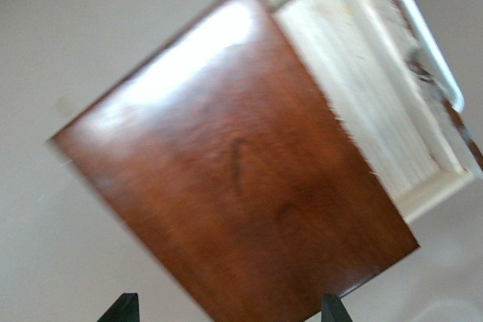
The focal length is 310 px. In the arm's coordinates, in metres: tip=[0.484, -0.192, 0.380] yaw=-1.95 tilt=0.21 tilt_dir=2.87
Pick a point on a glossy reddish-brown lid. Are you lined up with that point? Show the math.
Glossy reddish-brown lid: pixel (232, 181)
Where the gripper would land: (236, 193)
Error right in the image ~ -0.004 m
Error up in the image ~ 0.013 m
Image right, in the arm's axes = (cos(yaw), sin(yaw)) = (cos(-1.95), sin(-1.95)) = (-0.370, -0.929)
Image up, in the arm's axes = (-sin(yaw), cos(yaw)) = (0.929, -0.370)
Move = error right * image right + error up * image up = -0.004 * (-0.370, -0.929) + 0.013 * (0.929, -0.370) = (0.014, -0.001) m
Target = tip + move = (0.484, -0.192) + (0.014, -0.001) = (0.498, -0.193) m
Distance to move = sqrt(0.014**2 + (-0.001)**2) = 0.014 m
Lined up (within 0.02 m)? 0.014 < 0.02, so yes
